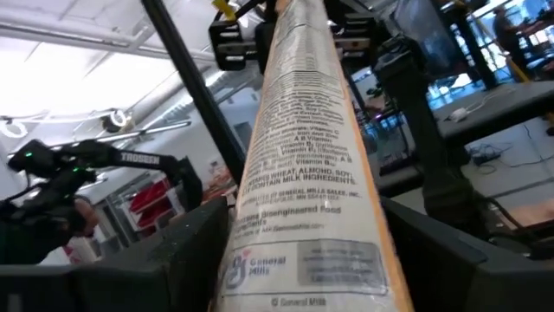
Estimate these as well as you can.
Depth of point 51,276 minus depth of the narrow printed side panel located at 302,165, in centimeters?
-5
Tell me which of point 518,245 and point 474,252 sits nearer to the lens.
point 474,252
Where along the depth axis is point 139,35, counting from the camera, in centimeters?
283
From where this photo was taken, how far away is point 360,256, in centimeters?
6
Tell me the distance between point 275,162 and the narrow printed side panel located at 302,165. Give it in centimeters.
1
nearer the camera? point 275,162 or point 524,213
point 275,162
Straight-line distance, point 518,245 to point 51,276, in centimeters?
64
